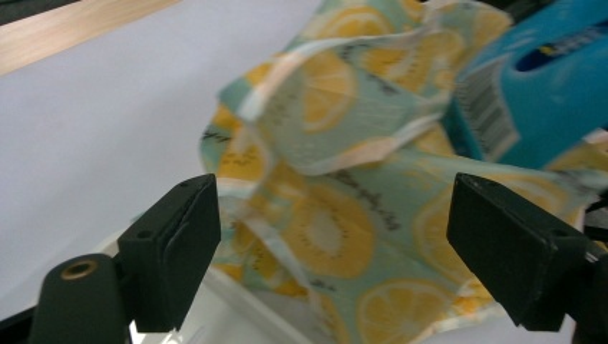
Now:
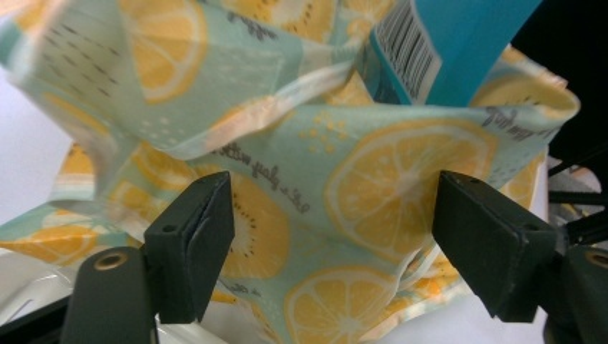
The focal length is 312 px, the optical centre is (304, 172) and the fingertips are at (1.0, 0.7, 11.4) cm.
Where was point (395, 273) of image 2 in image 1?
[455, 292]
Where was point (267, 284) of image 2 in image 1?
[345, 283]
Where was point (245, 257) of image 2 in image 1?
[332, 259]
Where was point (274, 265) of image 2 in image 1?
[356, 269]
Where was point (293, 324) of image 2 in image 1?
[362, 318]
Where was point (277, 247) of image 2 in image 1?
[362, 255]
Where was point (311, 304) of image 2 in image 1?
[382, 305]
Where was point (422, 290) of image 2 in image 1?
[457, 307]
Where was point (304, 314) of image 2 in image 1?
[374, 312]
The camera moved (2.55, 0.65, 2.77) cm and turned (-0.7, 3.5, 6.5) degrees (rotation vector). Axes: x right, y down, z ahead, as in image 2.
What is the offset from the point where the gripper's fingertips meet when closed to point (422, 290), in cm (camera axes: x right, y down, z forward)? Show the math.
Match in image 1: (457, 307)
Lens distortion: small, but the point shifts too little to triangulate reliably
Estimated depth ≈ 21.2 cm
Right of the camera = (x - centre x) · depth / focal length = (422 - 304) · 21.2 / 312 = 8.0 cm
Down from the camera = (y - centre y) · depth / focal length = (290 - 172) · 21.2 / 312 = 8.0 cm
Offset = (right, down, depth) - fingertips = (8.0, 8.0, 21.2) - (1.0, 0.7, 11.4) = (7.0, 7.3, 9.8) cm
Would closing now pinch that exact spot? no
